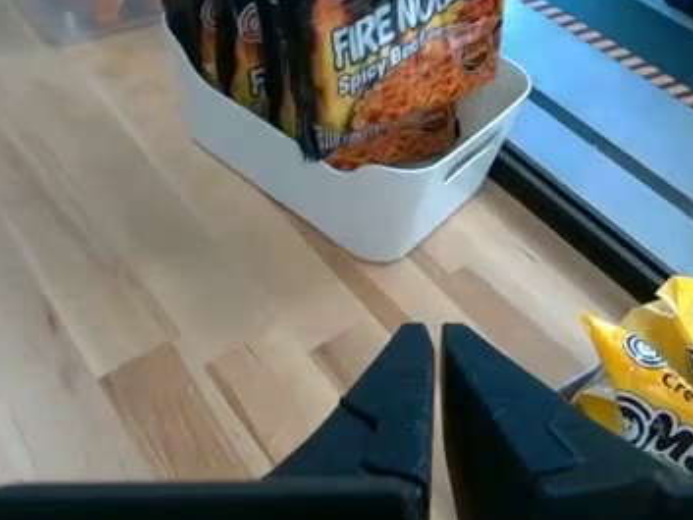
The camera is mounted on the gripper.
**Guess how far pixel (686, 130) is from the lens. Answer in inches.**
Roughly 78.3 in.

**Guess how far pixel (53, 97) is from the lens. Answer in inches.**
Roughly 17.3 in.

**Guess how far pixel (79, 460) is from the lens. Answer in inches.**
Roughly 11.2 in.

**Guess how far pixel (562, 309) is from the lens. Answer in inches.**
Roughly 14.4 in.

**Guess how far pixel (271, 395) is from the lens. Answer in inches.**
Roughly 12.3 in.

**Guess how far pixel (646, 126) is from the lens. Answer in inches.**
Roughly 78.1 in.

